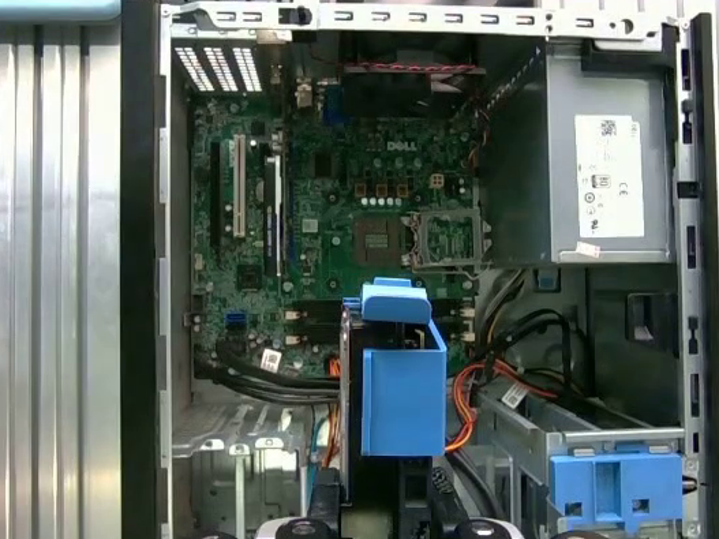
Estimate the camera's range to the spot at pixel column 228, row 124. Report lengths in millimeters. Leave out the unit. 464
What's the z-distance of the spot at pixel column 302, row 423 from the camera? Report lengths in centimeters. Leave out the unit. 39.9
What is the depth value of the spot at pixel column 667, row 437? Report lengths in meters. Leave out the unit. 0.330
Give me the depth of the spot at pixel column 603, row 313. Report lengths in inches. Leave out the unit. 18.3
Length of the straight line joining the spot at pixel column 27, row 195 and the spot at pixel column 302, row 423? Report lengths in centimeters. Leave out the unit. 31.3
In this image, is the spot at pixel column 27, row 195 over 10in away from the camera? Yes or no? yes
